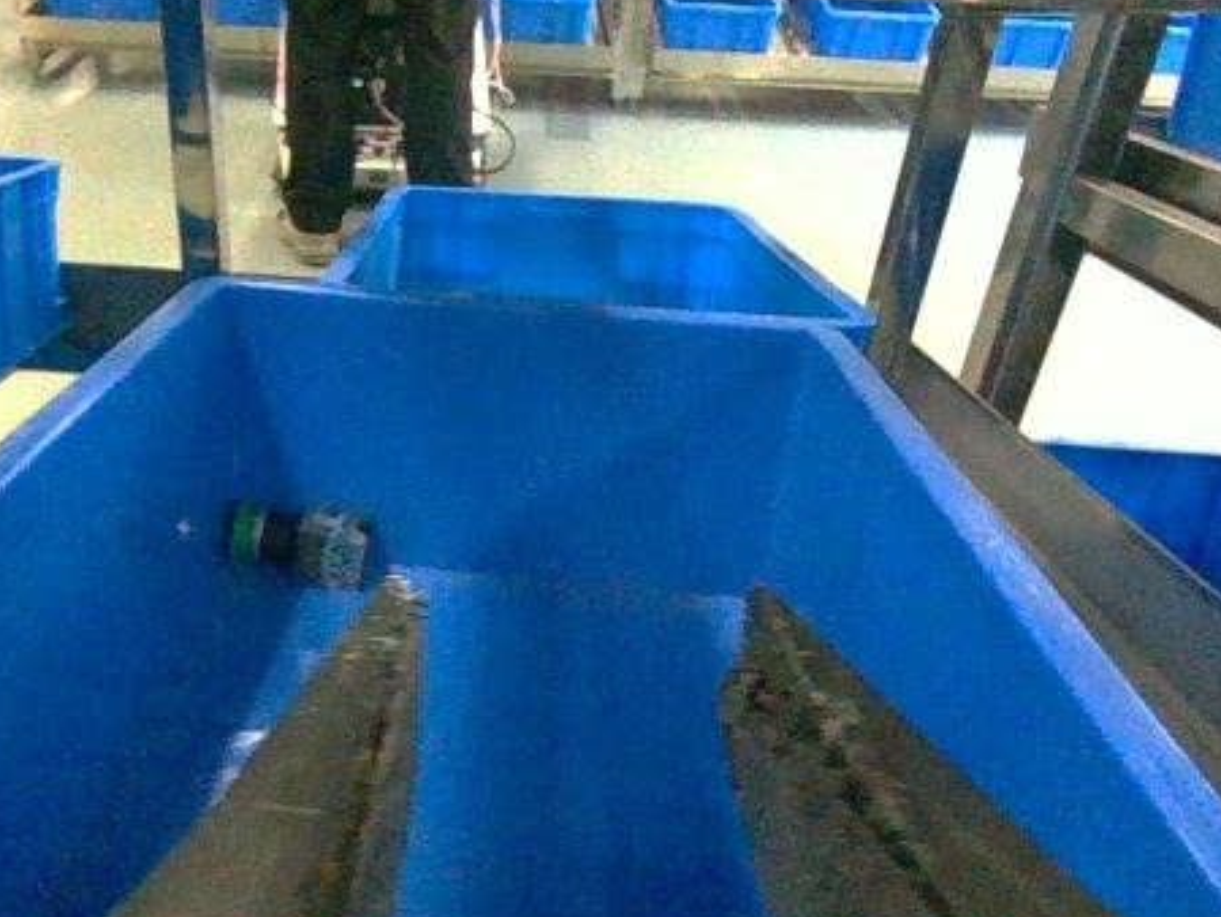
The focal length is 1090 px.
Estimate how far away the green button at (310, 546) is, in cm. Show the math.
Real span ~ 8.3 cm
Opposite edges: (226, 537), (369, 553)
Apparent span = sqrt((369 - 226)**2 + (553 - 537)**2) = 144 px
Depth = focal length * real span / apparent span = 1090 * 8.3 / 144 = 62.8 cm
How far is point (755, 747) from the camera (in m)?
0.090
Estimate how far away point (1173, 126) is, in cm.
93.8
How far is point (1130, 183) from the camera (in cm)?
89.7
